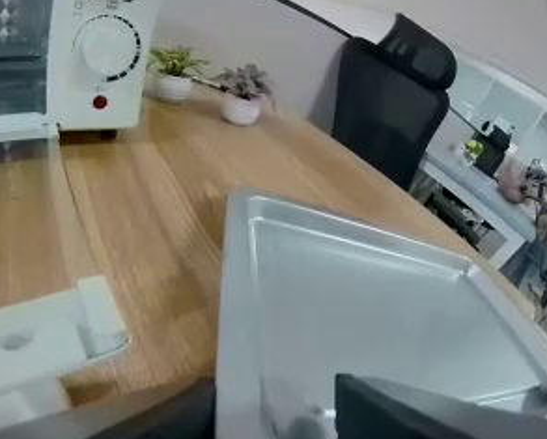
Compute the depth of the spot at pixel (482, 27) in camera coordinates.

It's 3.484 m away.

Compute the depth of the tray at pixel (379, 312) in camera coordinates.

It's 0.162 m away.

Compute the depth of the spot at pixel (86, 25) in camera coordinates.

It's 0.165 m away.

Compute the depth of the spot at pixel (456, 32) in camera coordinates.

It's 3.817 m away.

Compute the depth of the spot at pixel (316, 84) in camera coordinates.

It's 0.861 m away.

